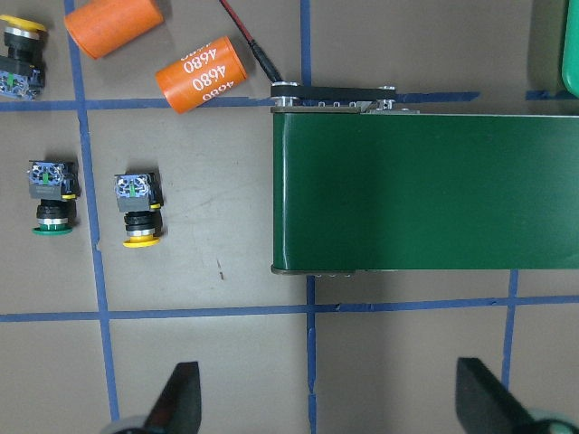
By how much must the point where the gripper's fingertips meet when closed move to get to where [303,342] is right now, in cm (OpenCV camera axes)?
(0.1, 9.1, 34.4)

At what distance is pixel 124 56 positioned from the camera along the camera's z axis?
1.428ft

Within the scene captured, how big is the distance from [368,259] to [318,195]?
0.259ft

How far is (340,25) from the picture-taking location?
0.433 metres

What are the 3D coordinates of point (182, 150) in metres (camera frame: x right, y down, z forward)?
(-0.119, -0.074, 0.456)

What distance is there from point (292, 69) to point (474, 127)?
0.626 feet

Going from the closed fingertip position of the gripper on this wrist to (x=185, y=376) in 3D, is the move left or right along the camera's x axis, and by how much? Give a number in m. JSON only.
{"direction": "left", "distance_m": 0.046}

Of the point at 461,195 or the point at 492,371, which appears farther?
the point at 492,371

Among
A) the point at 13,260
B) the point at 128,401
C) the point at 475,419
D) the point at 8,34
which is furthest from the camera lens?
the point at 128,401

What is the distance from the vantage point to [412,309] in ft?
1.639

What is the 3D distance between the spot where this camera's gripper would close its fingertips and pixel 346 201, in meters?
0.251

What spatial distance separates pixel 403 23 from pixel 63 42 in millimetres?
352

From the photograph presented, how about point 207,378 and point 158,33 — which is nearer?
point 158,33

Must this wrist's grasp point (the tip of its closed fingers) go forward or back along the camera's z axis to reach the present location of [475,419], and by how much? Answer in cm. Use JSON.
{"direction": "back", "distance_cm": 3.2}

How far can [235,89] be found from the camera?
0.444 meters

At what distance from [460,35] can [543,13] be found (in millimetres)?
90

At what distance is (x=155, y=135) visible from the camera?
45.2 cm

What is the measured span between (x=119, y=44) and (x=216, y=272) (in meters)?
0.258

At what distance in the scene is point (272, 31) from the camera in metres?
0.433

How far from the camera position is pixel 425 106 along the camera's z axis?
0.452 meters

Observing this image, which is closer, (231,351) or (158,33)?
(158,33)

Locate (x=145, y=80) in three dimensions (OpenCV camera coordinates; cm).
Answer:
(-15.4, -14.6, 44.0)

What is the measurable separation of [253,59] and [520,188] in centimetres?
29.6

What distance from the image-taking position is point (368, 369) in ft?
1.686

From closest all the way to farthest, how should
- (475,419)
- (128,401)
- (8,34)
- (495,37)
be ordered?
1. (475,419)
2. (8,34)
3. (495,37)
4. (128,401)

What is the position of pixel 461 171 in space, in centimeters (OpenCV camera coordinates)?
(16.1, -4.5, 39.7)

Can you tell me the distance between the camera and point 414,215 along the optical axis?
402 millimetres
